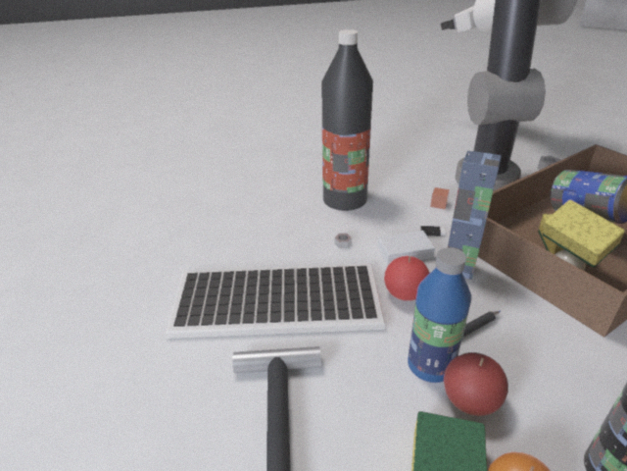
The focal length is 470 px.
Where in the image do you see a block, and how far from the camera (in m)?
[439, 198], 0.883 m

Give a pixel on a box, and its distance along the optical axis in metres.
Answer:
[406,245], 0.767 metres

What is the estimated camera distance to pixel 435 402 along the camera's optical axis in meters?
0.558

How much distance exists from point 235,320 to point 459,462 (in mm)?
331

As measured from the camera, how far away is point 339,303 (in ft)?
2.200

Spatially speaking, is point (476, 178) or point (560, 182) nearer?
point (476, 178)

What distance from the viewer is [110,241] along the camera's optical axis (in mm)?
832

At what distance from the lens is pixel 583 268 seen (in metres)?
0.697

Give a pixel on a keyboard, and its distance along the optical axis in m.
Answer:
(276, 301), 0.676 m

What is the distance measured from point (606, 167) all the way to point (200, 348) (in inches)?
32.81

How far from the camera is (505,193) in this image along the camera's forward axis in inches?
32.08

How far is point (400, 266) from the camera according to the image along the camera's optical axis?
26.34 inches

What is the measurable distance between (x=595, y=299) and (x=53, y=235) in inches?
34.70

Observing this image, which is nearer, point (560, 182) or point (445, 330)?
point (445, 330)

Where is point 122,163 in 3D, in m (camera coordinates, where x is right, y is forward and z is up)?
(-0.442, 1.080, 0.167)

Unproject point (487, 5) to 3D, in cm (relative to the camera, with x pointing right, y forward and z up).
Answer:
(35.8, 97.3, 47.3)

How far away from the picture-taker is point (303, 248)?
80.4 centimetres

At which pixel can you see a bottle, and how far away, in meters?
(439, 317), 0.515 meters

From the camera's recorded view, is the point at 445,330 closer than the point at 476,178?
Yes

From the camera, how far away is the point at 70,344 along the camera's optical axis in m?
0.640

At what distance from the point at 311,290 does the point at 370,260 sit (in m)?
0.133
